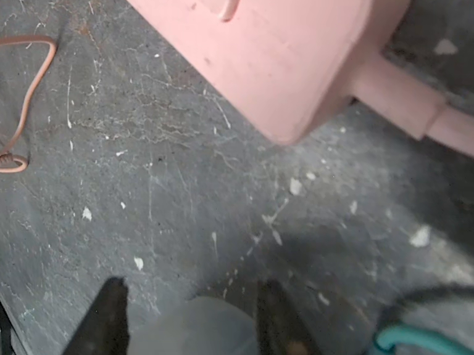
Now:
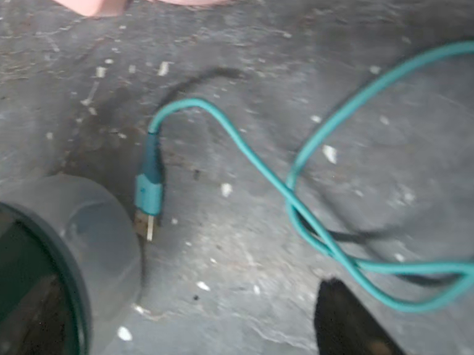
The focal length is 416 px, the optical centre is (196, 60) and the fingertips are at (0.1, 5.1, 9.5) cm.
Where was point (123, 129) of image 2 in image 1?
[326, 291]
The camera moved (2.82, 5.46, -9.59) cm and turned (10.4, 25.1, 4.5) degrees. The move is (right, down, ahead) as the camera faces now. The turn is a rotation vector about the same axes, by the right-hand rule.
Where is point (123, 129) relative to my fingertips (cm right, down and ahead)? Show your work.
In image 1: (326, 291)
Lens distortion: small
With the camera's turn undone = (326, 291) rotated by (-10.4, -25.1, -4.5) degrees = (165, 382)
Shift in y = 382 - 129 = 253 px
Pixels from centre = 382 - 60 = 322 px
Depth = (focal length * move down - pixels from centre * move ahead) / shift = (416 * 5.46 - 322 * (-9.59)) / 253 = (2271.36 - (-3087.98)) / 253 = 5359.34 / 253 = 21.2 cm
Right of the camera: about -3.7 cm
Down from the camera: about 3.3 cm
Offset = (right, down, depth) - fingertips = (-3.7, 3.3, 21.2) - (0.1, 5.1, 9.5) = (-3.8, -1.8, 11.7) cm
Between the fingers? no
